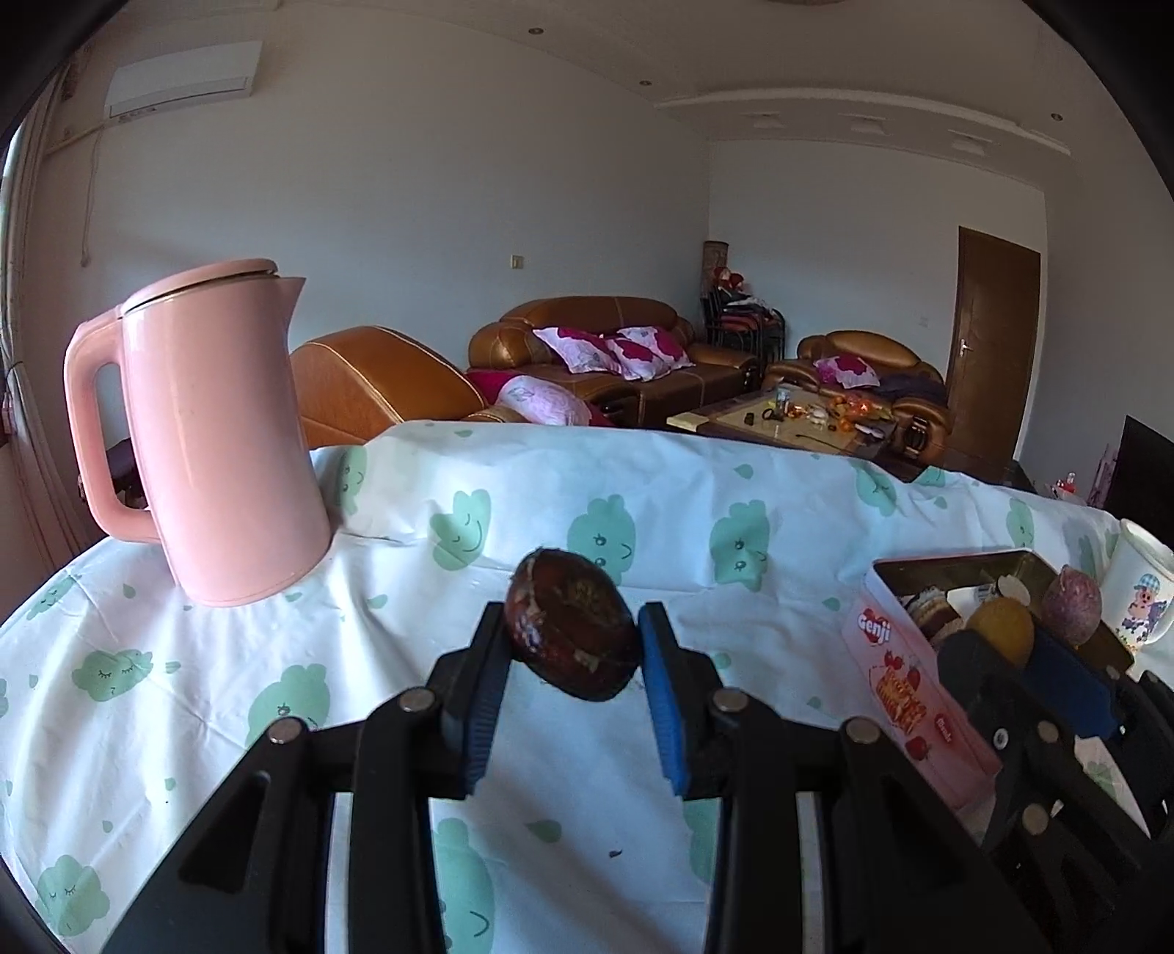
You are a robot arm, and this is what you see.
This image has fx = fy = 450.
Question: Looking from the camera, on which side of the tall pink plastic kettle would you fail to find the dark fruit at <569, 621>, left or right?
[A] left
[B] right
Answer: A

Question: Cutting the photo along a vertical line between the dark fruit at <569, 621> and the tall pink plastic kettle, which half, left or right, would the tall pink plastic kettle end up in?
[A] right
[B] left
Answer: B

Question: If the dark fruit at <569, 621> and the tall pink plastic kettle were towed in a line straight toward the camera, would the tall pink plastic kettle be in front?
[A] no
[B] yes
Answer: A

